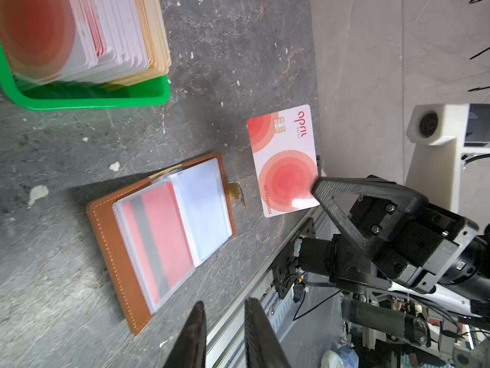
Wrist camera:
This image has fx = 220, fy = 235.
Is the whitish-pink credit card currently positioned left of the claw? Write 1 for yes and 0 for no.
0
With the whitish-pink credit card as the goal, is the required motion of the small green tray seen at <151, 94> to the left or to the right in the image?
Right
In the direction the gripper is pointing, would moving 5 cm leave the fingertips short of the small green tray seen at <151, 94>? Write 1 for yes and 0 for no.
1
